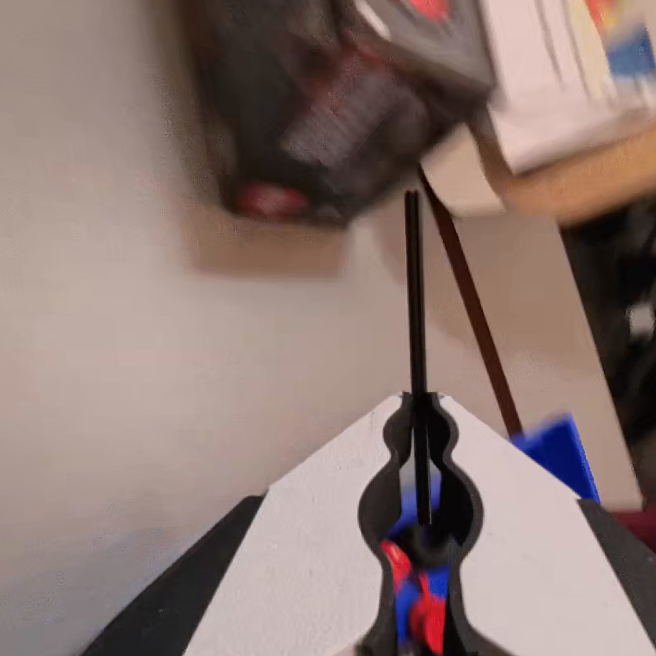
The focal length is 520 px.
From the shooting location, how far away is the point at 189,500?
276 mm

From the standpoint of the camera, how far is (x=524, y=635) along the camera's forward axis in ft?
0.193

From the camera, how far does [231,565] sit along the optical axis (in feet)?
0.255

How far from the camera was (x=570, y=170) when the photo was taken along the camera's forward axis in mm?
324

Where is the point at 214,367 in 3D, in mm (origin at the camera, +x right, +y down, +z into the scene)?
(-60, 27, 308)

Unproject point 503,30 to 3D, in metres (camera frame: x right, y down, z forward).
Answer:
(0.106, -0.165, 0.335)

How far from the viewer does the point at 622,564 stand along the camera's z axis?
6.8 centimetres

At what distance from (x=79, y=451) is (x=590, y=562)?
0.810 feet

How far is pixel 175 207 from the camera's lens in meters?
0.329

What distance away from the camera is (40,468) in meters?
0.251

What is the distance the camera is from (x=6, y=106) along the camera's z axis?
30.3cm

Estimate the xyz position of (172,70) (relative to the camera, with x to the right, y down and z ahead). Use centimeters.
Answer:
(-8.1, -13.6, 35.8)

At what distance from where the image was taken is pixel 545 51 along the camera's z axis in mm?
328
